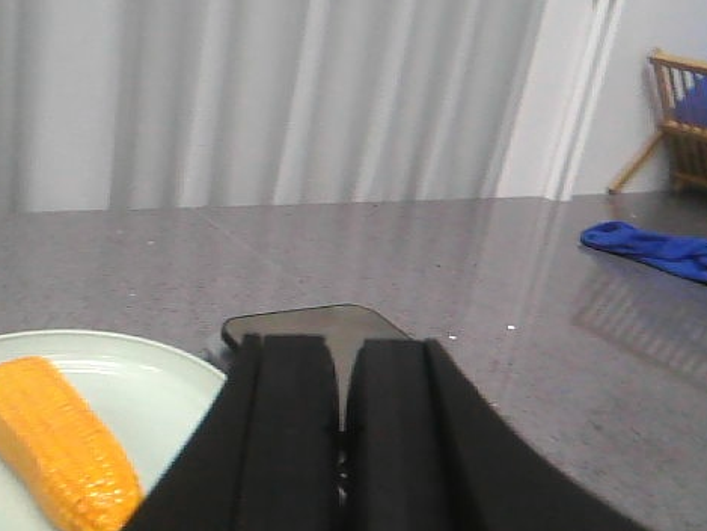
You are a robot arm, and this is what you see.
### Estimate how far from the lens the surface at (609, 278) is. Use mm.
About 917 millimeters

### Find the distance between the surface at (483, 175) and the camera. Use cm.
About 114.7 centimeters

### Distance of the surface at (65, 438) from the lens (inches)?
About 14.3 inches

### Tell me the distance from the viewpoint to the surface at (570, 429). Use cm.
About 55.0 centimeters

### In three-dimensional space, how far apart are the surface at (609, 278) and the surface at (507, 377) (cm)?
About 37.0 centimeters

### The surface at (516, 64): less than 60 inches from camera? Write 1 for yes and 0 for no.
1

